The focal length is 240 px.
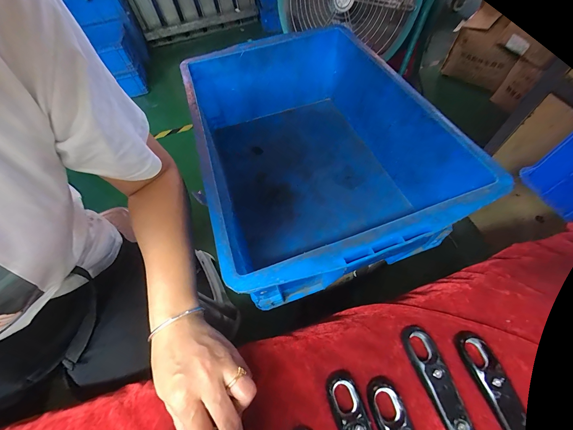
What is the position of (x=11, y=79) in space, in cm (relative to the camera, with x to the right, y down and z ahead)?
(-16.9, -8.3, 14.9)

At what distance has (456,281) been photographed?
1.016 feet

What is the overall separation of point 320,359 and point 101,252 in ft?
1.162

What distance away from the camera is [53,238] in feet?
0.735

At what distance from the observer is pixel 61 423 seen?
25.4 centimetres

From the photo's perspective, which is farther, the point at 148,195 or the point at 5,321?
the point at 148,195

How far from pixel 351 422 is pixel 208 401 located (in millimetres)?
130

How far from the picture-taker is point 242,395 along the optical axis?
215 mm

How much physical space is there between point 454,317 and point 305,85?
56.7 centimetres

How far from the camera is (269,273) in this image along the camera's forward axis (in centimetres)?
25.2

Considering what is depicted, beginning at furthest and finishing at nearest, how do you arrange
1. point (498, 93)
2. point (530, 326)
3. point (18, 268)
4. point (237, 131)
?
point (498, 93), point (237, 131), point (530, 326), point (18, 268)

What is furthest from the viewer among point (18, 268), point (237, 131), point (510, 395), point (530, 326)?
point (237, 131)

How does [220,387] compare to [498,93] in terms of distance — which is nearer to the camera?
[220,387]

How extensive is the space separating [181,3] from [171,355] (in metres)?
2.862

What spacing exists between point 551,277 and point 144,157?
0.474m

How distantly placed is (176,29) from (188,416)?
291.1 centimetres

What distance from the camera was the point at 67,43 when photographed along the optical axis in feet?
0.518

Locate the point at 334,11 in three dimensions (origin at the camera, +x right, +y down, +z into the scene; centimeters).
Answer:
(16.6, -70.9, 84.6)

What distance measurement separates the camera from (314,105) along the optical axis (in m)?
0.638

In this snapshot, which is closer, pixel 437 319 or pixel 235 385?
pixel 235 385

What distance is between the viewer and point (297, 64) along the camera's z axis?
56.0 centimetres

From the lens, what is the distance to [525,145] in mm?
776

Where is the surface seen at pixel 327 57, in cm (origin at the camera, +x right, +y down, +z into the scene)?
(9.4, -36.2, 55.9)
